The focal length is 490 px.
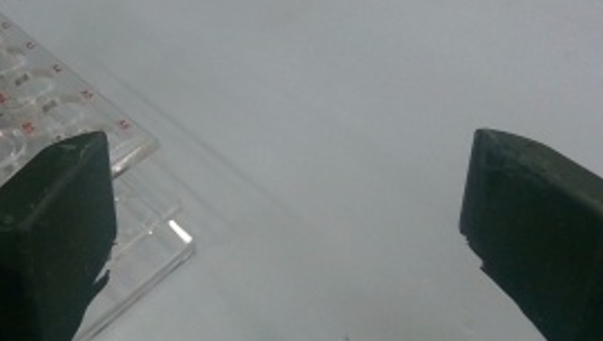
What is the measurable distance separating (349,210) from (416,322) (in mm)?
57

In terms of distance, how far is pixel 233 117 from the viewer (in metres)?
0.266

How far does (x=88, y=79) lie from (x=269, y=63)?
0.370 feet

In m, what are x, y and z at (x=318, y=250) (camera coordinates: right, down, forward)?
(0.007, 0.035, 0.211)

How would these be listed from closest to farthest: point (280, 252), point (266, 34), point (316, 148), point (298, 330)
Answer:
point (298, 330) < point (280, 252) < point (316, 148) < point (266, 34)

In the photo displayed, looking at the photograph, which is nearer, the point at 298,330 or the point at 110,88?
the point at 298,330

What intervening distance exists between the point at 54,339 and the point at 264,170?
17.4 centimetres

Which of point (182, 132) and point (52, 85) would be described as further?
point (182, 132)

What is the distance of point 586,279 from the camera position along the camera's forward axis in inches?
2.96

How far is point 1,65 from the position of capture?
0.184 metres

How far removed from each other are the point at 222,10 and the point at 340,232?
196 mm

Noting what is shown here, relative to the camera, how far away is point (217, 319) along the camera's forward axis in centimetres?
19.1

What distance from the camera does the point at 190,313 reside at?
0.193m

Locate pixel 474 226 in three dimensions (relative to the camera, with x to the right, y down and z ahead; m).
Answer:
(0.033, 0.011, 0.096)

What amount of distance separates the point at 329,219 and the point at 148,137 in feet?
0.313

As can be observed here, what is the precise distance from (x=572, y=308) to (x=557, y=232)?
0.012 m

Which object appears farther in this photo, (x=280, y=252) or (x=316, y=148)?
(x=316, y=148)

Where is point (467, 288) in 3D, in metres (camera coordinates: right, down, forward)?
(0.065, 0.047, 0.199)

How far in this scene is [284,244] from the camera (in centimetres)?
21.4

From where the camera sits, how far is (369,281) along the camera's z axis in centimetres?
20.2

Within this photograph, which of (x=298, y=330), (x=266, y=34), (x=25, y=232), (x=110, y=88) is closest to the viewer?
(x=25, y=232)

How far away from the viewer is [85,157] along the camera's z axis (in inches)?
3.27

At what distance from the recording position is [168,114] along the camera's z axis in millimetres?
268
